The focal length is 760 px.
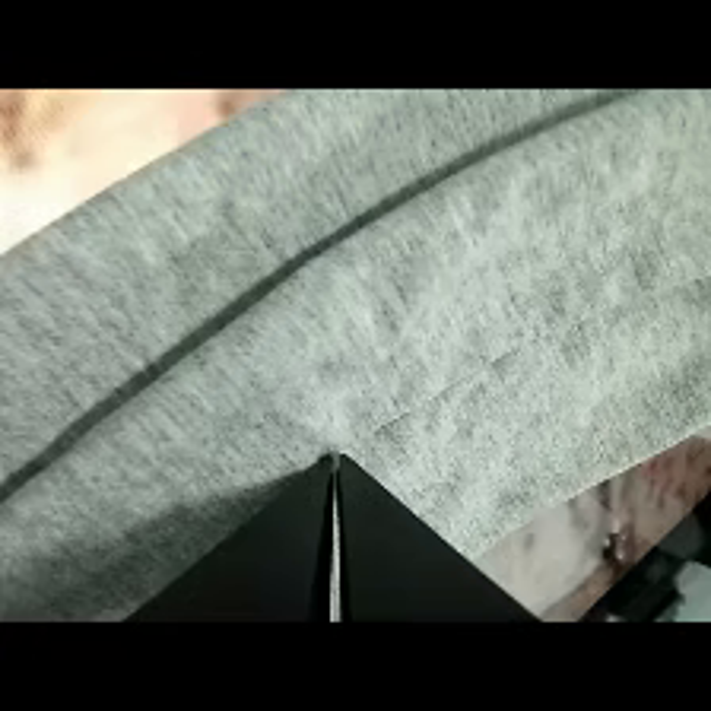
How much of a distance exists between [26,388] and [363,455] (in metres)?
0.07

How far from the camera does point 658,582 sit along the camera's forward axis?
1.138 ft

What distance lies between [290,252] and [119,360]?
41 millimetres

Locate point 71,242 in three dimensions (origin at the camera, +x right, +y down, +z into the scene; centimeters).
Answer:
(-4.7, -2.3, 13.8)

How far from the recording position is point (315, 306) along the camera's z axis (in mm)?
146

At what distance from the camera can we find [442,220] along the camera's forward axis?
153 mm

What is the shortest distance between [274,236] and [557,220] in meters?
0.06

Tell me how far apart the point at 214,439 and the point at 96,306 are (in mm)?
33

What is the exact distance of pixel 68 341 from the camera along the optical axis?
0.14 m

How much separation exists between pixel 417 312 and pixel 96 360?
0.209 ft

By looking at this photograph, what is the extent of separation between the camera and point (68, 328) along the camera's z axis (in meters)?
0.14

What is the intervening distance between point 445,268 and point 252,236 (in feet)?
0.13

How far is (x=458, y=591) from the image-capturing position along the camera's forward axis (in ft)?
0.37

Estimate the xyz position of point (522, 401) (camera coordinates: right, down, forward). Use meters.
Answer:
(0.050, 0.009, 0.198)

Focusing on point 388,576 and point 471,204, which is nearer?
point 388,576

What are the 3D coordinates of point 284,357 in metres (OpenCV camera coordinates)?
(-0.009, -0.002, 0.144)

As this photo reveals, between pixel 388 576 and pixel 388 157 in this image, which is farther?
pixel 388 157

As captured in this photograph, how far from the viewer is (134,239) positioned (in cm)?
14.2

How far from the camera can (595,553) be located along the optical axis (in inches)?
11.71

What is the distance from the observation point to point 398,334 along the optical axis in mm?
155
